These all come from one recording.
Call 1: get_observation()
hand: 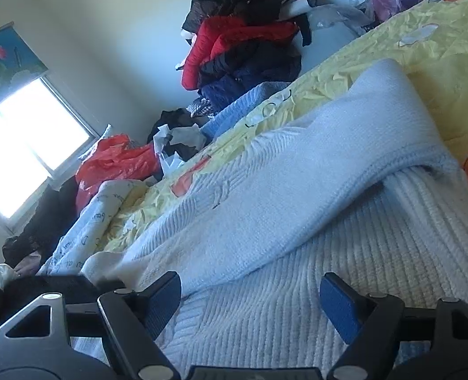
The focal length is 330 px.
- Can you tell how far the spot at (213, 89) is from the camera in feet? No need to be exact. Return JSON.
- {"answer_ft": 5}
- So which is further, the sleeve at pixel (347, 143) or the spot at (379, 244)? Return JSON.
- {"answer": "sleeve at pixel (347, 143)"}
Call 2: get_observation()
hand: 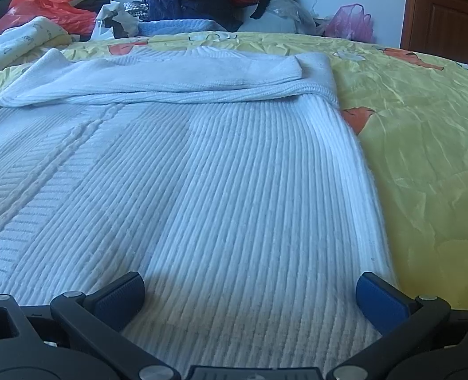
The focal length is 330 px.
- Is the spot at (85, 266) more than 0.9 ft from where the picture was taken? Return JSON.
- {"answer": false}
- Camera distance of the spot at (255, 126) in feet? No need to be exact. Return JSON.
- {"answer_ft": 1}
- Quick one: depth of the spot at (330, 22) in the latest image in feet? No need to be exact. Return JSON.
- {"answer_ft": 6}
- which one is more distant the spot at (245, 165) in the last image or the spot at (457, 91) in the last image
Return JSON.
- {"answer": "spot at (457, 91) in the last image"}
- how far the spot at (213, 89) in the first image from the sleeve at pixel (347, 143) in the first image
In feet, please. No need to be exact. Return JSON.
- {"answer_ft": 5}
